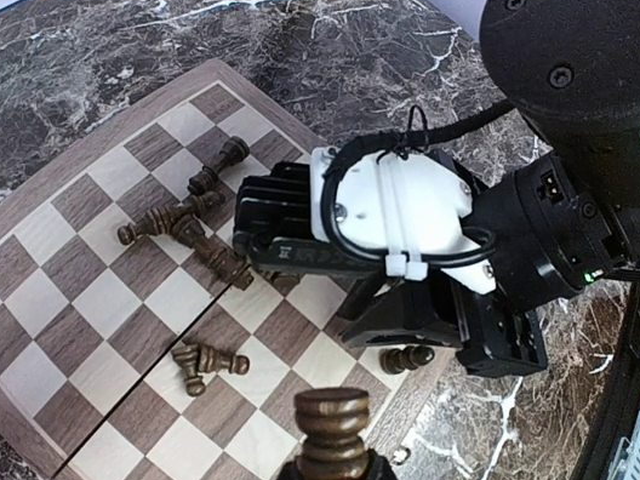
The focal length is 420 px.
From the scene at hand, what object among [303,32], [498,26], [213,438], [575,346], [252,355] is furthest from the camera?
[303,32]

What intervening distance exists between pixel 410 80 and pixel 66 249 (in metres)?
0.37

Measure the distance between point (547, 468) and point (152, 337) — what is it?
1.093ft

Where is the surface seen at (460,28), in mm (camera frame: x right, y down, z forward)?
(202, -310, 530)

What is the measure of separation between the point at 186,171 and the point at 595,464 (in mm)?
448

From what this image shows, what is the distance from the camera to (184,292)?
22.8 cm

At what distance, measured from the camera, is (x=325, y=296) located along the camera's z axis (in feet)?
0.84

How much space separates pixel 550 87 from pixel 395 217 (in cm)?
6.9

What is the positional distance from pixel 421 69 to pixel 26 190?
0.41 metres

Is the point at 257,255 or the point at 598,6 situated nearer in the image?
the point at 598,6

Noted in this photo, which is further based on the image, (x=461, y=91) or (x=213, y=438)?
(x=461, y=91)

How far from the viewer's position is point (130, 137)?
0.841 ft

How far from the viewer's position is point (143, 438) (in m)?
0.19

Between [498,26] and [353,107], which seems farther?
[353,107]

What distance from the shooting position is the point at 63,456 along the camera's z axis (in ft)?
0.55

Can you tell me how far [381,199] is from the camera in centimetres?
13.6

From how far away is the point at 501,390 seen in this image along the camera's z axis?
0.993ft

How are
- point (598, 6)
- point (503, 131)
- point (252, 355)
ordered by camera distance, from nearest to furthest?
point (598, 6), point (252, 355), point (503, 131)

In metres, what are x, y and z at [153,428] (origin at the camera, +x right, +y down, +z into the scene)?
(-0.088, 0.098, 0.192)

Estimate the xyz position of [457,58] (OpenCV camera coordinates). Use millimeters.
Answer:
(177, -236, 485)

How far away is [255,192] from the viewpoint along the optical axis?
135 millimetres

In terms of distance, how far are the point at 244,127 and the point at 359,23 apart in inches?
9.81

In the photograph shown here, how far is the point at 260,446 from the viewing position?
20.7cm
